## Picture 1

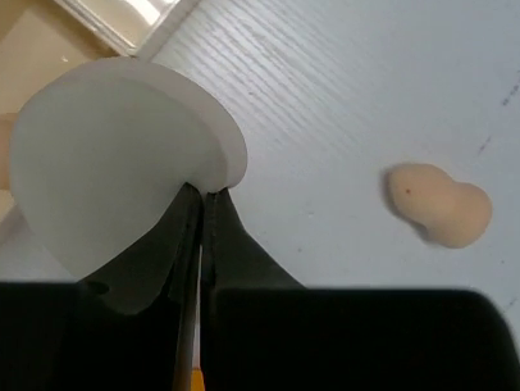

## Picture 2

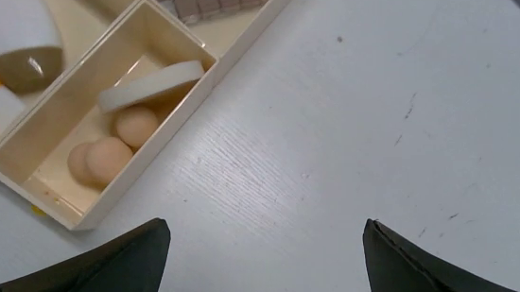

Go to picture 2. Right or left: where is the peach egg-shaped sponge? Left.
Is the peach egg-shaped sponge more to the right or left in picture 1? Right.
